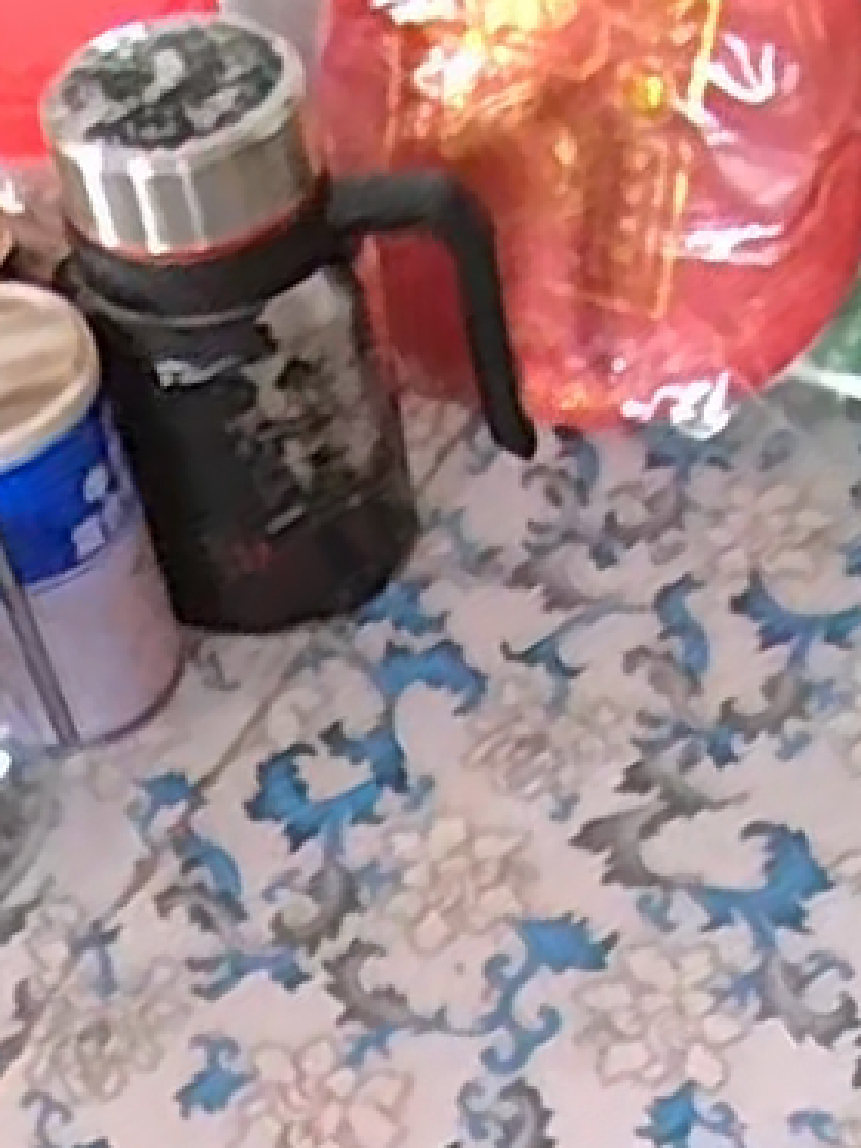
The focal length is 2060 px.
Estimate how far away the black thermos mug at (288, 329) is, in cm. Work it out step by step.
Edges: (174, 15), (362, 607)
True size ≈ 17.5 cm
Size in the image = √((362 − 174)² + (607 − 15)²) = 621 px
Depth = focal length × true size / size in the image = 2060 × 17.5 / 621 = 58.1 cm
